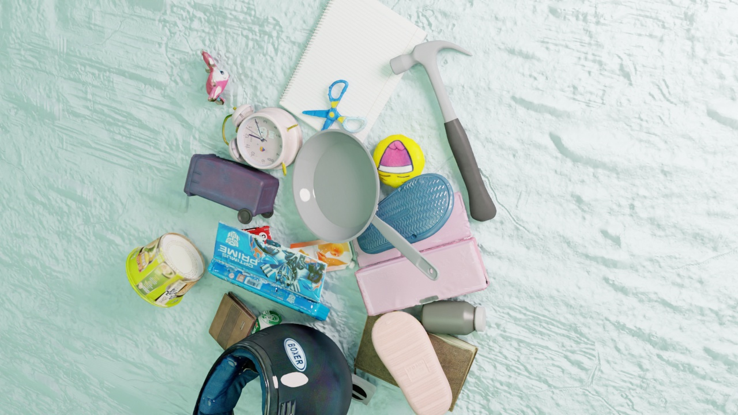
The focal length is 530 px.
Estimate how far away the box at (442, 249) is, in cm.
93.8
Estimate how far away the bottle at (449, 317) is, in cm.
94.3
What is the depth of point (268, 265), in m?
0.991
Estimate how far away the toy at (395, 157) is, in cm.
91.5
